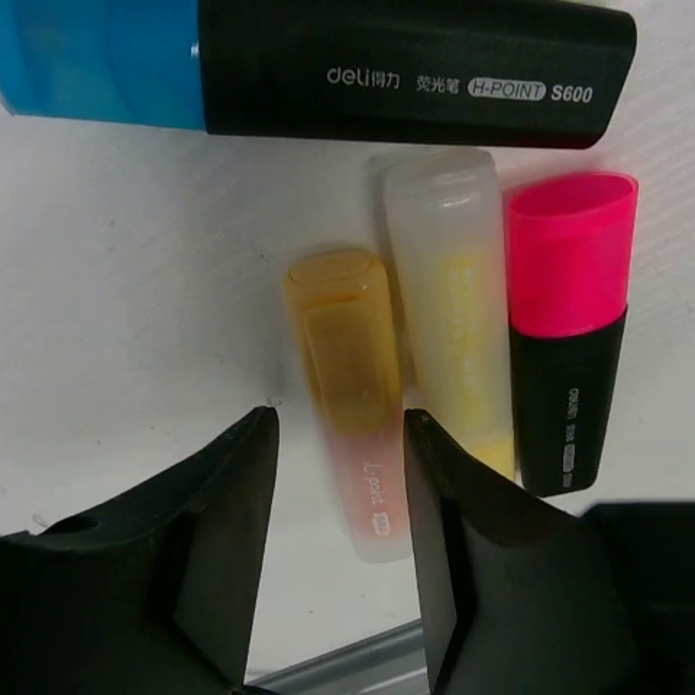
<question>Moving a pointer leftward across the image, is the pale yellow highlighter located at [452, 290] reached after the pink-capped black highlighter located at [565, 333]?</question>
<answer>yes</answer>
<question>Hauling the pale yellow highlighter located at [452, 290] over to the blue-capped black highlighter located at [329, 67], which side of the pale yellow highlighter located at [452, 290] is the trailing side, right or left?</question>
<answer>right</answer>
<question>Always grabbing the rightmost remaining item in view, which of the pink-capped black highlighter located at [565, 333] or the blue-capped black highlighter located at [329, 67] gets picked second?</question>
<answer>the blue-capped black highlighter</answer>
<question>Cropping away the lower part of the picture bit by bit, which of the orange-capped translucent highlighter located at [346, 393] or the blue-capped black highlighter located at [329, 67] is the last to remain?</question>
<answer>the blue-capped black highlighter</answer>
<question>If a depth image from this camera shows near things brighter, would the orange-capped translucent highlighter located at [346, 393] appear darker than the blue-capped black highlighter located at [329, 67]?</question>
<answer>yes</answer>
